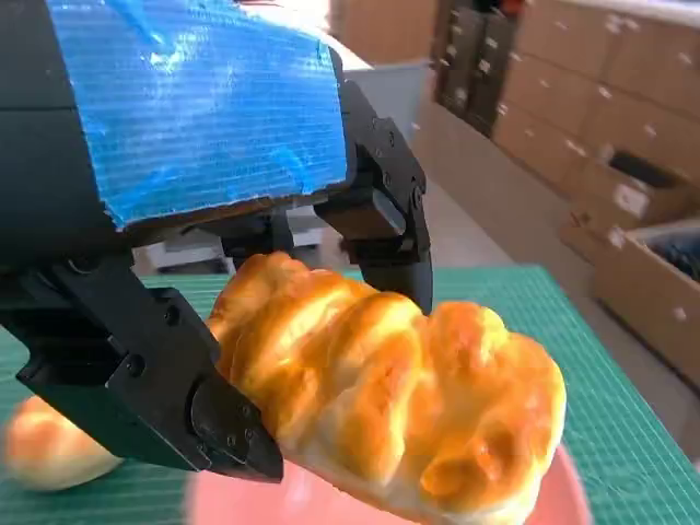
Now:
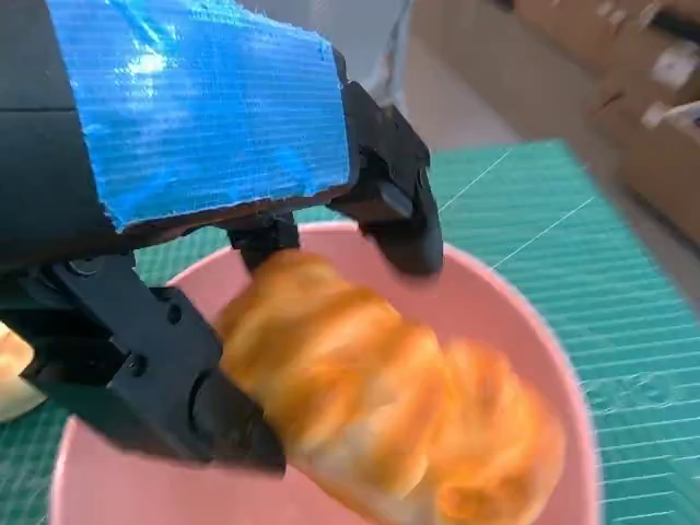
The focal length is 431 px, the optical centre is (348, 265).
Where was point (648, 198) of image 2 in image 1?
[618, 311]
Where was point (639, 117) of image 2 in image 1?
[604, 237]
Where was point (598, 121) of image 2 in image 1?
[570, 238]
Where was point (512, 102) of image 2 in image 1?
[493, 215]
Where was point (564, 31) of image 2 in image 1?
[537, 159]
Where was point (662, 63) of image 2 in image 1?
[619, 196]
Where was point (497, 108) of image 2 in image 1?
[479, 220]
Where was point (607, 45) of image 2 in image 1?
[574, 174]
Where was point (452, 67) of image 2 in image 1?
[439, 181]
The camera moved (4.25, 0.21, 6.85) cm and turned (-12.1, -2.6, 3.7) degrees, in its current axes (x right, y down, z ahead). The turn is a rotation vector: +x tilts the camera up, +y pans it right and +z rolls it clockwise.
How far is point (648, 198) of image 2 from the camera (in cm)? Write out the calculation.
Same point in image 1: (618, 311)
Lens distortion: small
Without the rotation = (618, 311) rotated by (12.1, 2.6, -3.7) degrees = (647, 201)
Parallax in y = 201 - 198 = 3 px, too small to triangulate
Estimated depth ≈ 138.8 cm
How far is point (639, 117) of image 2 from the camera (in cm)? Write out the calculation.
Same point in image 1: (604, 237)
Lens distortion: small
Without the rotation = (604, 237) rotated by (12.1, 2.6, -3.7) degrees = (637, 122)
Parallax in y = 122 - 117 = 5 px, too small to triangulate
Estimated depth ≈ 147.8 cm
